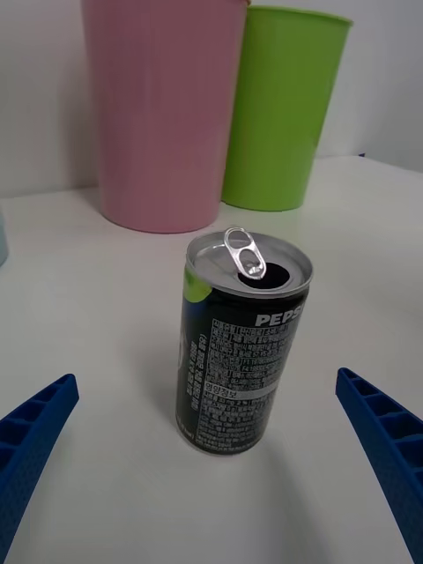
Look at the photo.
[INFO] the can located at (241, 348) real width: 4.8cm
